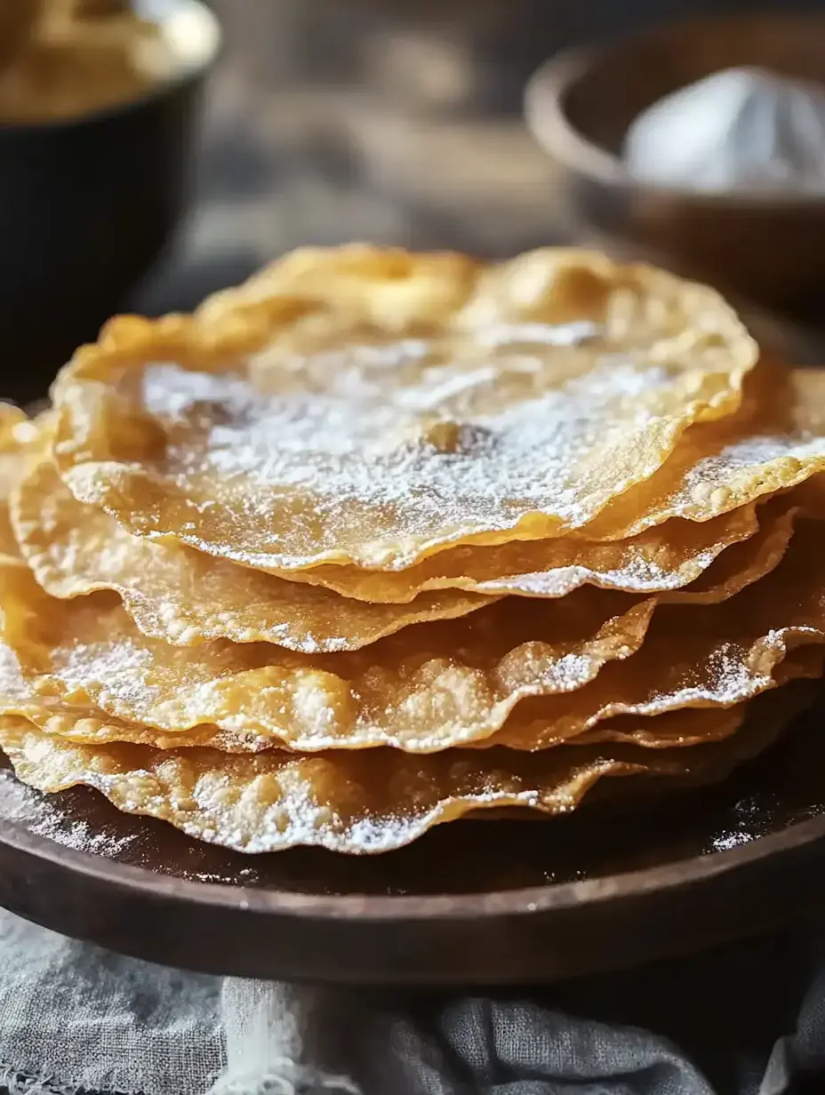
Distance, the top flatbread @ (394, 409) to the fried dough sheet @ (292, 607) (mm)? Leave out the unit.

80

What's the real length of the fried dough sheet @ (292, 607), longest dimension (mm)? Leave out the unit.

174

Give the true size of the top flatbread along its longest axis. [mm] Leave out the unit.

181

